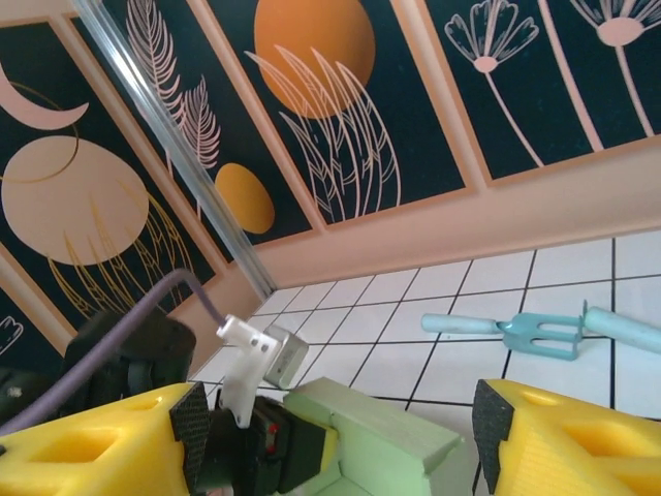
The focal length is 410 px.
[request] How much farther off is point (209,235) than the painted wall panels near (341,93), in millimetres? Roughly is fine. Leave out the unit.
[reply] 303
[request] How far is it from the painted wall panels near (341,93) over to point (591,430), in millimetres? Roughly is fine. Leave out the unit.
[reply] 681
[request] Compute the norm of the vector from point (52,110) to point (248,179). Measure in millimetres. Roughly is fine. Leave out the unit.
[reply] 390
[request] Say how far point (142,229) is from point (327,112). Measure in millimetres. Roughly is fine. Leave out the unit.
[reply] 468
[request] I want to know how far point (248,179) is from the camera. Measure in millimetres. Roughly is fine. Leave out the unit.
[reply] 905
